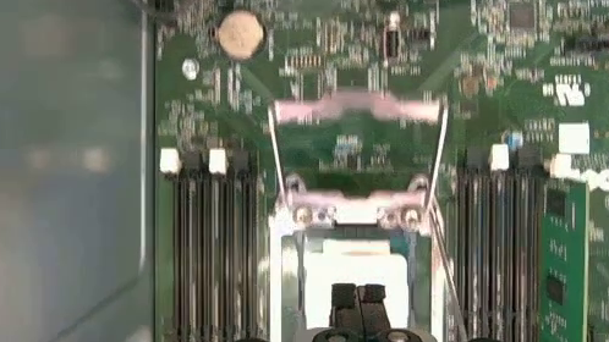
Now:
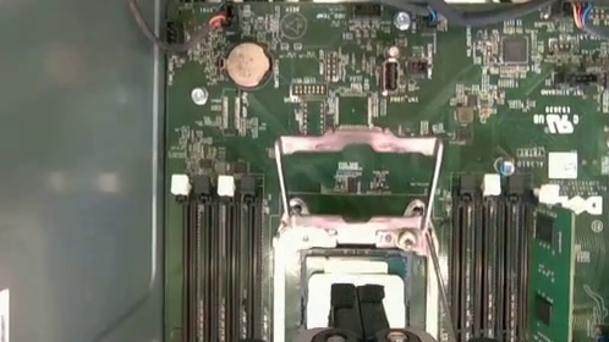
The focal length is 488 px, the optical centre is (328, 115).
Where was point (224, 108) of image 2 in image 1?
[216, 81]
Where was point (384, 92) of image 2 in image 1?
[385, 62]
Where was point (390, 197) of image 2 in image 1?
[392, 173]
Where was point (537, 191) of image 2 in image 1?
[547, 164]
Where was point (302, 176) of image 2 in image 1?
[299, 153]
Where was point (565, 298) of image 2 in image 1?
[579, 277]
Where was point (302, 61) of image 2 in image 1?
[298, 31]
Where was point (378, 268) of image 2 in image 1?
[380, 247]
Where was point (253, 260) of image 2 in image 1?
[248, 242]
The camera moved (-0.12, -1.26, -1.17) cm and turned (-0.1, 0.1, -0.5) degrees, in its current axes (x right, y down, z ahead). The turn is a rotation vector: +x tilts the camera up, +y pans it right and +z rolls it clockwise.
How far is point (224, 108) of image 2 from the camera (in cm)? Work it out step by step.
Same point in image 1: (216, 81)
Lens distortion: small
Corrected for the turn = (216, 81) rotated by (0.1, -0.1, 0.5) degrees = (215, 79)
Disparity in y = 79 - 108 = -29 px
Pixels from centre = 79 - 115 = -36 px
Depth = (focal length · move down - pixels from centre · move ahead) / disparity = (488 · (-1.26) - (-36) · (-1.17)) / (-29) = (-614.88 - 42.12) / (-29) = -657 / (-29) = 22.7 cm
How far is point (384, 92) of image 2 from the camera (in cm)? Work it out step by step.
Same point in image 1: (385, 62)
Lens distortion: small
Corrected for the turn = (385, 62) rotated by (0.1, -0.1, 0.5) degrees = (385, 62)
Disparity in y = 62 - 92 = -30 px
Pixels from centre = 62 - 115 = -53 px
Depth = (focal length · move down - pixels from centre · move ahead) / disparity = (488 · (-1.26) - (-53) · (-1.17)) / (-30) = (-614.88 - 62.01) / (-30) = -676.89 / (-30) = 22.6 cm
